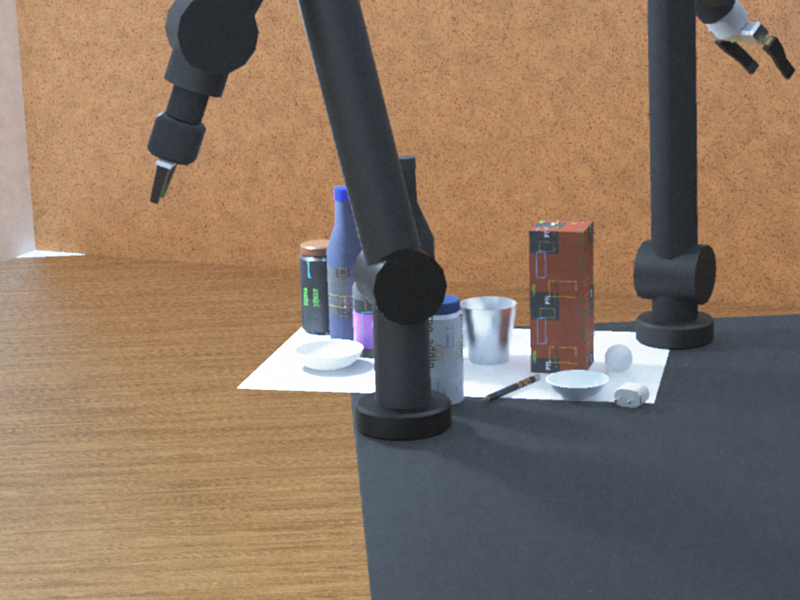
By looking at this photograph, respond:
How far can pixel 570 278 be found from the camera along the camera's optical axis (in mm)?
2467

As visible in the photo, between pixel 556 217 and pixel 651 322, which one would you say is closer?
pixel 651 322

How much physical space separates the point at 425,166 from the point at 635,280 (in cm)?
379.8

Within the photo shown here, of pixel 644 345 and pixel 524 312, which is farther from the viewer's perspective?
pixel 524 312

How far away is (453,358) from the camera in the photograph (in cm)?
235.1

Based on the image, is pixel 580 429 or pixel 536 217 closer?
pixel 580 429

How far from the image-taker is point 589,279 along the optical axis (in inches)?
98.42

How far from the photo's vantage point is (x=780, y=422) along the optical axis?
2267 millimetres

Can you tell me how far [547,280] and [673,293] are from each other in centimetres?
23.1

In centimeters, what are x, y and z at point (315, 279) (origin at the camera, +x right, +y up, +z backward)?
(-12.8, 3.1, -272.1)

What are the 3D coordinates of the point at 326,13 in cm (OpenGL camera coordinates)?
(-8.6, 33.7, -211.7)

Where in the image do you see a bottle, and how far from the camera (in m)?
(342, 267), 2.669 m

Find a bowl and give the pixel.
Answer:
[327,353]

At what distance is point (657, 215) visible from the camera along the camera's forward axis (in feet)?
8.499

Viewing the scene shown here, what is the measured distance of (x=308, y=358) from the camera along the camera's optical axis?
253.3cm

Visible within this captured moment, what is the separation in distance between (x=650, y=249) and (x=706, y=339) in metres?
0.154

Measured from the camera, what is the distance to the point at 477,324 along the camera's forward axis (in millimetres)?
2538

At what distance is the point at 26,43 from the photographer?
22.882 ft

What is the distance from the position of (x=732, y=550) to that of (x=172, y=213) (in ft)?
17.037
